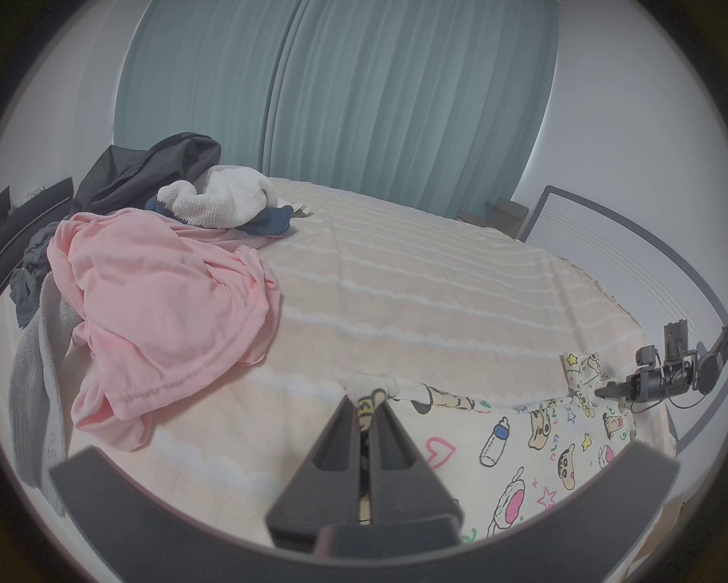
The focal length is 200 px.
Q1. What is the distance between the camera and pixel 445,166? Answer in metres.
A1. Approximately 1.082 m.

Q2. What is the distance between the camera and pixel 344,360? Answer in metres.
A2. Approximately 0.175 m.

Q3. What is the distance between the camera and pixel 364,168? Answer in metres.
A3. Approximately 1.086 m.

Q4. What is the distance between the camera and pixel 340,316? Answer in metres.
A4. Approximately 0.220 m.

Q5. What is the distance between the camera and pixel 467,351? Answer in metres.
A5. Approximately 0.219 m.

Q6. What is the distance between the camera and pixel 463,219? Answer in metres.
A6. Approximately 1.304 m.

